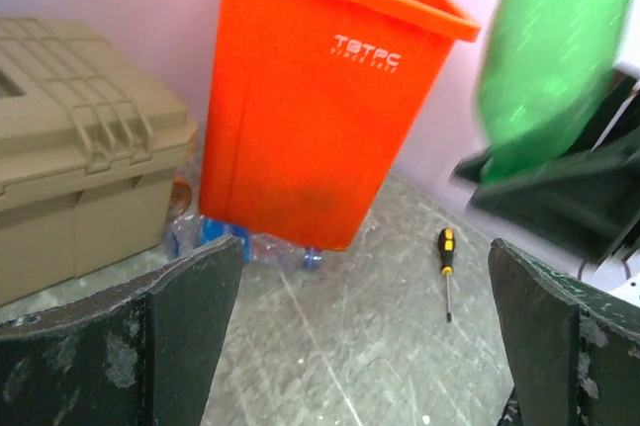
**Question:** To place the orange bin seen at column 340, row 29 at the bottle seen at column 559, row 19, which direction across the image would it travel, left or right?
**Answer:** Right.

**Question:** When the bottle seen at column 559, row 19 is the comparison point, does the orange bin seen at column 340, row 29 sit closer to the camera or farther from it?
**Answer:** Farther.

